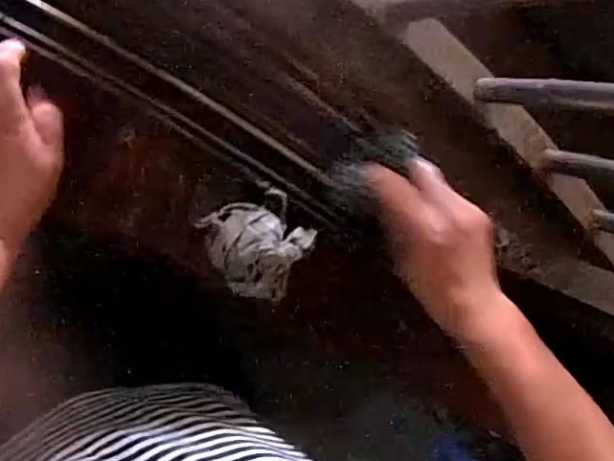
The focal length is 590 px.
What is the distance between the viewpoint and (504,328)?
0.399 metres

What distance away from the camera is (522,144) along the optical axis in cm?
52.2

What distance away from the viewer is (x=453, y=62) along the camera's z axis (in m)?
0.477

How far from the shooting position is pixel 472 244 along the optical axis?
16.29 inches

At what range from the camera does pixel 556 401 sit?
1.211 feet

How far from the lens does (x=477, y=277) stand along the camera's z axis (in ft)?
1.344
